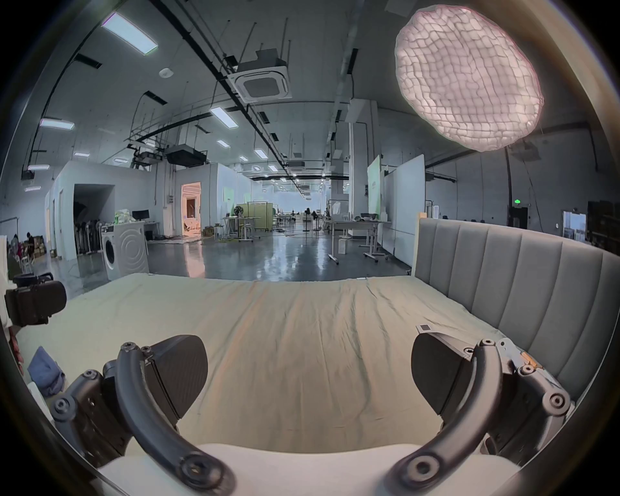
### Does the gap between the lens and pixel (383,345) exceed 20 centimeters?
Yes.

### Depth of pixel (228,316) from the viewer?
About 60 centimeters.

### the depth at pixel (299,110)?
About 560 centimeters.

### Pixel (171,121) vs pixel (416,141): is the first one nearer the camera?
Yes.

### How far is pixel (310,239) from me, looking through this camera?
About 577 centimeters.

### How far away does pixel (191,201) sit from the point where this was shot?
About 649 centimeters.

